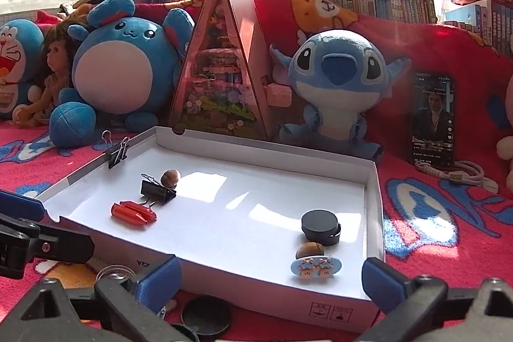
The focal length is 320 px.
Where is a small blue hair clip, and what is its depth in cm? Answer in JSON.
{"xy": [319, 265], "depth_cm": 23.5}
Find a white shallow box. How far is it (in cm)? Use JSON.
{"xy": [231, 223], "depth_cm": 29.3}
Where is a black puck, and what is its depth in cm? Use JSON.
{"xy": [205, 315], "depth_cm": 19.4}
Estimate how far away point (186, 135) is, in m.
0.417
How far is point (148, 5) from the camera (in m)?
0.488
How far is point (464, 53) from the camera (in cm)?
43.5
